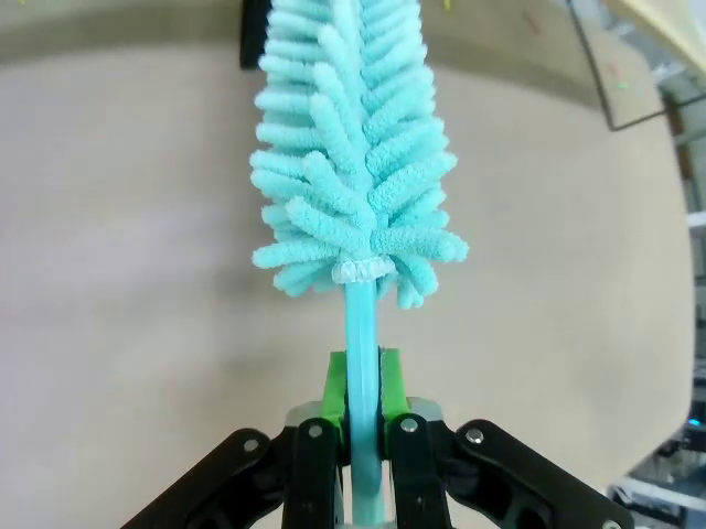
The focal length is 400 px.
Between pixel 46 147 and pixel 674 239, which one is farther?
pixel 674 239

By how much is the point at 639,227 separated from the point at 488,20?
11.80 inches

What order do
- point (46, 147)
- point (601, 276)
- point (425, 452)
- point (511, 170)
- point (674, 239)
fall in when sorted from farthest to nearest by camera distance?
point (674, 239) > point (601, 276) > point (511, 170) > point (46, 147) > point (425, 452)

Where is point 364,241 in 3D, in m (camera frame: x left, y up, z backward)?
(-0.003, 0.008, -0.114)

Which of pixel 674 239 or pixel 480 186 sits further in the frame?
pixel 674 239

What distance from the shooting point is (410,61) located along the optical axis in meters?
0.118

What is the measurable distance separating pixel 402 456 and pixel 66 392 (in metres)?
0.213

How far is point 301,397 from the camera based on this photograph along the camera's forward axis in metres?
0.246

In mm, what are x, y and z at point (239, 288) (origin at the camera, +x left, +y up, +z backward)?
(69, -11, -236)

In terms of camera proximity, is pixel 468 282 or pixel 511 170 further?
pixel 511 170

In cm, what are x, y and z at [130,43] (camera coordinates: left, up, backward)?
(15.1, 15.4, -21.1)

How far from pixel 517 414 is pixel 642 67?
1.864 ft

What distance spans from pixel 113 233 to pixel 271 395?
0.140 meters

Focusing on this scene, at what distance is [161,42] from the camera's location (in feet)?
0.720

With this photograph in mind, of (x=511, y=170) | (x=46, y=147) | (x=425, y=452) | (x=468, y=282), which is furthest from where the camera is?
(x=511, y=170)

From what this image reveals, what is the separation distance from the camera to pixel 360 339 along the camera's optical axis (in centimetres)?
11.9

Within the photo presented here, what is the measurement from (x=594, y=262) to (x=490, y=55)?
22.8cm

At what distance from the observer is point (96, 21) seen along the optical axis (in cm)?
20.1

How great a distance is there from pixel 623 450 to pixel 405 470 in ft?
1.537

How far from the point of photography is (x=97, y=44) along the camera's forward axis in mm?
202

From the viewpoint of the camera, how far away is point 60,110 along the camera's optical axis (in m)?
0.194

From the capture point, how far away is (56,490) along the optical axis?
0.181m

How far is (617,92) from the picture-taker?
0.407 metres
